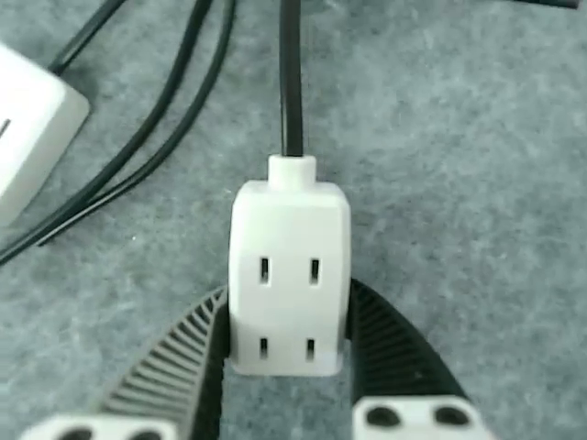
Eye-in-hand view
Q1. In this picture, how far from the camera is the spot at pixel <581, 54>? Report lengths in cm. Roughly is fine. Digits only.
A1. 12

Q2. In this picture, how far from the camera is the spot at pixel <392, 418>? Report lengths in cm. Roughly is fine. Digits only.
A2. 7

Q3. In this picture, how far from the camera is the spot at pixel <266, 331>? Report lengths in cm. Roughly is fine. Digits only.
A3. 10

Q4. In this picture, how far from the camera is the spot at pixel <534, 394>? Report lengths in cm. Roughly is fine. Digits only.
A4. 14

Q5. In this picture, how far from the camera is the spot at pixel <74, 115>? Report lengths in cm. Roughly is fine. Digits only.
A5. 12

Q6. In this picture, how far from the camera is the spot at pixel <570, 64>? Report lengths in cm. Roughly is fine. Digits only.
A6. 12

